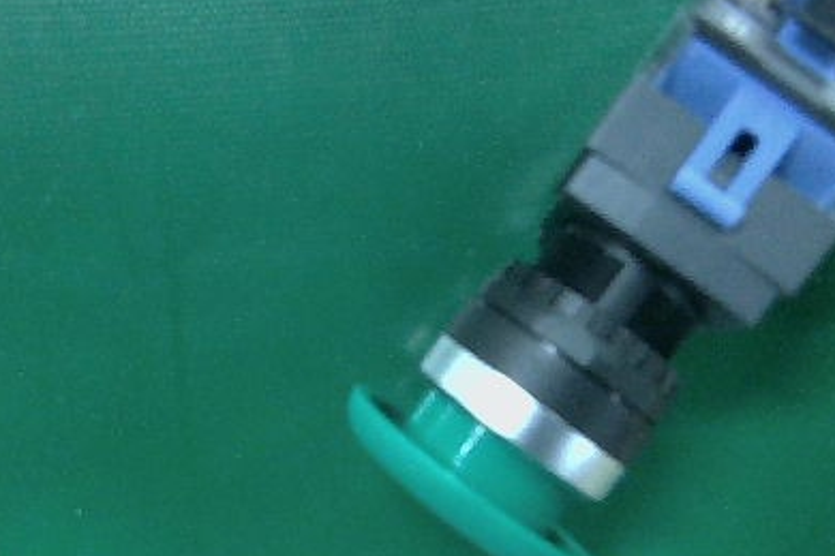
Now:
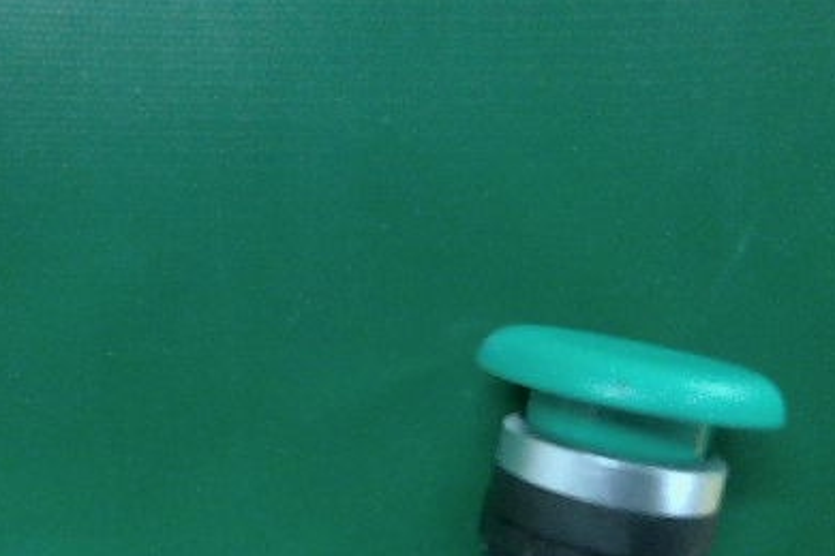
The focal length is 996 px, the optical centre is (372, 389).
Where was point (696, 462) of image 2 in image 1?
moved
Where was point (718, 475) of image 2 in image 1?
moved
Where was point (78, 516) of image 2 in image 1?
[195, 371]
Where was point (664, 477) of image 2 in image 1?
moved
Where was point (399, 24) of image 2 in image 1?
out of view
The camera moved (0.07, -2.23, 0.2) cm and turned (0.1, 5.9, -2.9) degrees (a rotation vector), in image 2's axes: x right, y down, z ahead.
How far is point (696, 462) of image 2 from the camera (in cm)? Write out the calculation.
Same point in image 1: it moved, so can't triangulate
Depth by eye ~ 12.8 cm
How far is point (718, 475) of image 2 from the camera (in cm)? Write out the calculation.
Same point in image 1: it moved, so can't triangulate
Depth by eye ~ 12.6 cm
